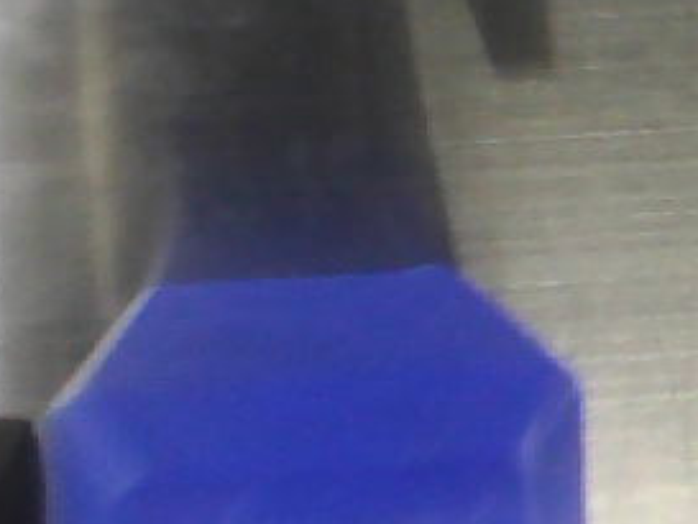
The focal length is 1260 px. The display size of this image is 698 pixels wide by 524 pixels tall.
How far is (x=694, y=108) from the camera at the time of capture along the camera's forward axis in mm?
172

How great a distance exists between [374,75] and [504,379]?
0.211 ft

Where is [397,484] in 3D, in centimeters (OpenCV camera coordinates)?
(0.4, 1.8, 10.1)

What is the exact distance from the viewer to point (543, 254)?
6.77 inches

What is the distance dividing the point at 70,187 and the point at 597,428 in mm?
79

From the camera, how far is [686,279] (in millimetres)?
174

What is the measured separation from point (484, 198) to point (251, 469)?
7.9 cm

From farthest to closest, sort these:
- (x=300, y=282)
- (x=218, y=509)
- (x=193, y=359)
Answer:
(x=300, y=282) > (x=193, y=359) > (x=218, y=509)

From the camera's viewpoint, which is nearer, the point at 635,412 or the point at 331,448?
the point at 331,448

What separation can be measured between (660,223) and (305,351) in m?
0.070

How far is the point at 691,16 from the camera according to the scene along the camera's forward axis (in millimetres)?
171

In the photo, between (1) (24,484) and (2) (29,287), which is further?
(2) (29,287)

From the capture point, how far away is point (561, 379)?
0.124 metres

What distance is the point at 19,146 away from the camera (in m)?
0.166

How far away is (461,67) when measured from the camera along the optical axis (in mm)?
169

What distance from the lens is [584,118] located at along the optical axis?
6.73 inches

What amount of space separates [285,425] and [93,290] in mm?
70

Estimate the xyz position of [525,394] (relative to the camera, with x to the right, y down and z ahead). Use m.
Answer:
(0.016, 0.012, 0.114)

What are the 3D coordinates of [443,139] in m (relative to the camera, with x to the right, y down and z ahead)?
(0.013, -0.017, 0.170)

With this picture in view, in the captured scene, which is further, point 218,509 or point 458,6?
point 458,6

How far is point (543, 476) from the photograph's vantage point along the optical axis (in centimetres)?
10.8

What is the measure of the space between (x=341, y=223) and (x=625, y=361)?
0.044 meters

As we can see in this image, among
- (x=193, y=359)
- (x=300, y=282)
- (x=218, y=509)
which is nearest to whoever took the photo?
(x=218, y=509)
